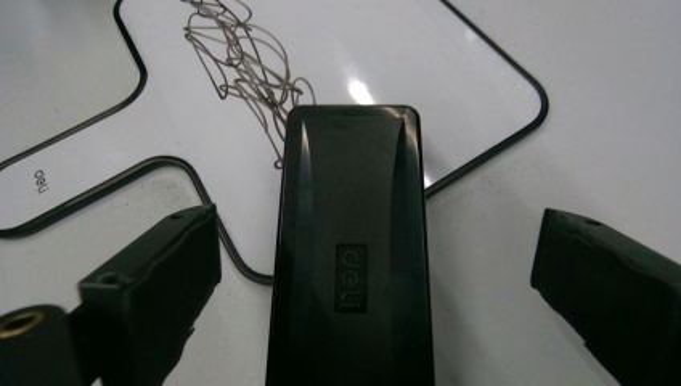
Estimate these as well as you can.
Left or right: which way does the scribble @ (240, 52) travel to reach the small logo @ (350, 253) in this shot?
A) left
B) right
B
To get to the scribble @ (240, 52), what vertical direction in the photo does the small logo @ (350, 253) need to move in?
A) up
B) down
A
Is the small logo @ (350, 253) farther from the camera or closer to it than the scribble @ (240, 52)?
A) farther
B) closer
B
